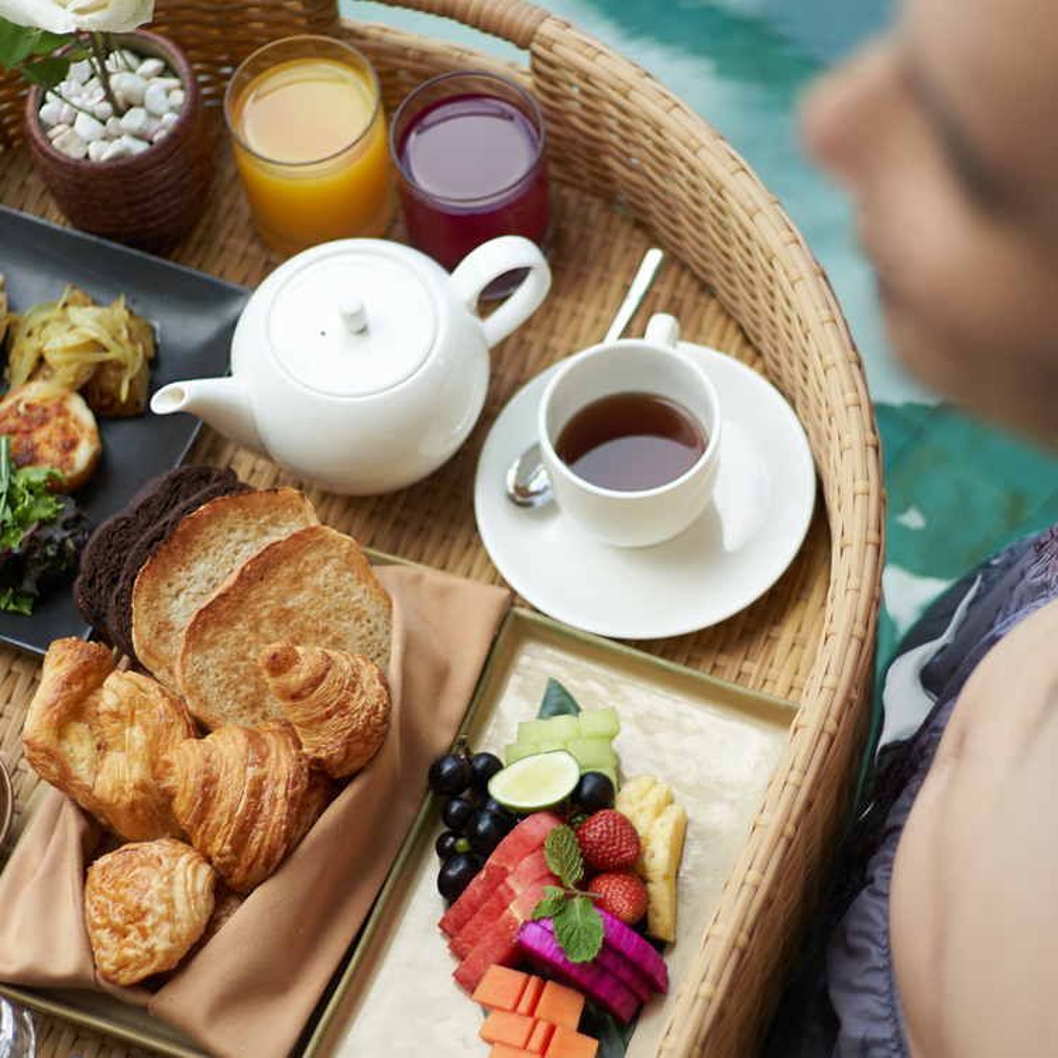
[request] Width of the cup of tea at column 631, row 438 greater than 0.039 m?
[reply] yes
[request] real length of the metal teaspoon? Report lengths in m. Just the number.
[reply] 0.132
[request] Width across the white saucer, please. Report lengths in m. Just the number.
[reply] 0.144
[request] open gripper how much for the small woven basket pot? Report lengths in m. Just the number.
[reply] 0.088
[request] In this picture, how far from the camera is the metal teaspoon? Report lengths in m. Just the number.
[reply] 0.694
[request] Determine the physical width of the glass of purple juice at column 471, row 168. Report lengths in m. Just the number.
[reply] 0.069
